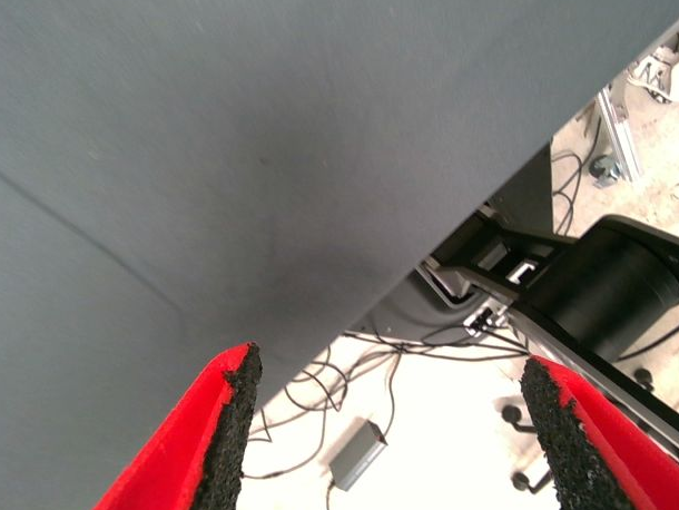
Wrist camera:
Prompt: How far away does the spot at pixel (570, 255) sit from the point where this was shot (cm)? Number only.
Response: 49.1

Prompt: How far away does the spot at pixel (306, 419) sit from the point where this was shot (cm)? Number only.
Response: 126.2

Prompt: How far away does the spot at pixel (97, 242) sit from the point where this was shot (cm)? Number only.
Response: 16.7

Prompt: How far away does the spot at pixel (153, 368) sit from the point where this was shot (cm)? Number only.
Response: 19.1

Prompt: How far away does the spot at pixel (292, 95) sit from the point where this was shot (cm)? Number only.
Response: 17.0

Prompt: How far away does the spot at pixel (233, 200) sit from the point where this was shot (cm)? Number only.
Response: 17.7

